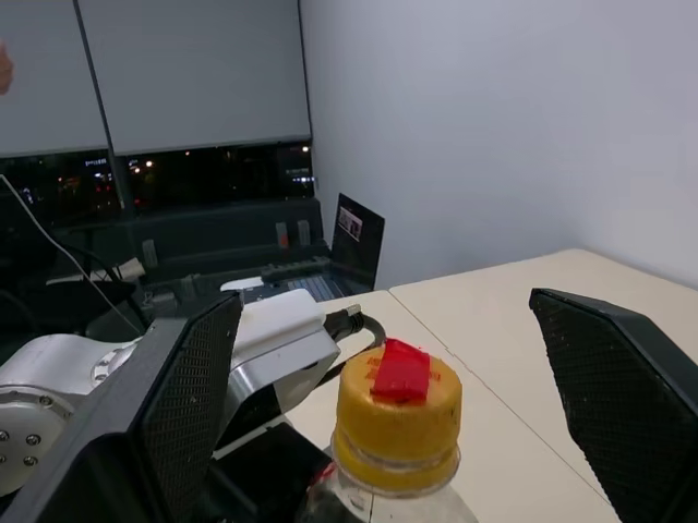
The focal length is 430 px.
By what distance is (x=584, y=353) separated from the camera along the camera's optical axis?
0.082 metres

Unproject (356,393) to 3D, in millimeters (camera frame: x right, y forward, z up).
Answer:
(3, 97, -31)

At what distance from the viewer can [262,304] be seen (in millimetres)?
150

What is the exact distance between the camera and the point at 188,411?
7.1 centimetres

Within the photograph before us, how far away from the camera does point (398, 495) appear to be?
97 millimetres

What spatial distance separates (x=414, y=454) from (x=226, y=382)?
0.143ft

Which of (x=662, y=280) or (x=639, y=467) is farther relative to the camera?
(x=662, y=280)

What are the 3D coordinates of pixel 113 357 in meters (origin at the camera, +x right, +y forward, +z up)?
(-0.110, 0.206, -0.050)

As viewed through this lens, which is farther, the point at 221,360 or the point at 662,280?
the point at 662,280

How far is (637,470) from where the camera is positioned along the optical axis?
6.8 cm

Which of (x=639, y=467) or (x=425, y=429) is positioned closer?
(x=639, y=467)

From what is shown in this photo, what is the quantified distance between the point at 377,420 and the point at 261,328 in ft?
0.183

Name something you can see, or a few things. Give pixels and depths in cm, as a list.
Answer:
- yellow cap (397, 412): 9.2 cm

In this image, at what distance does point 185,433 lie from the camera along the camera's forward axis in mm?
70

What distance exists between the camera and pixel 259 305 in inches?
5.86

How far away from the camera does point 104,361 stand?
0.680ft

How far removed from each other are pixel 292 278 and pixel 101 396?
1027 millimetres
